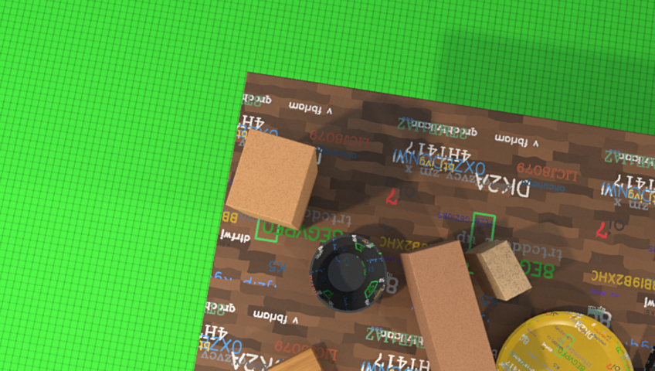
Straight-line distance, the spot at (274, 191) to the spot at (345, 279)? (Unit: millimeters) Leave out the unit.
228
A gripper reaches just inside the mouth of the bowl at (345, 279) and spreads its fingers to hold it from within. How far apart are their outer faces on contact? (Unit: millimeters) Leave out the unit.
90
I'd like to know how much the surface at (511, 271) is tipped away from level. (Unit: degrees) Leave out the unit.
0
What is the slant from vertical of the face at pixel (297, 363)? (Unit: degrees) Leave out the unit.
90
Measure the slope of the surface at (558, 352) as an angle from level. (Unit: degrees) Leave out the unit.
0
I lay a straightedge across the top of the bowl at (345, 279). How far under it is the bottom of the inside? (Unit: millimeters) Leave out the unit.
48
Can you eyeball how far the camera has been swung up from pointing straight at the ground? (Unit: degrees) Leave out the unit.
6
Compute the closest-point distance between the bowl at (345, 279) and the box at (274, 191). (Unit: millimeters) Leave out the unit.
34
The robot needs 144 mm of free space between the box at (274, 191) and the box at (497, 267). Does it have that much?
yep
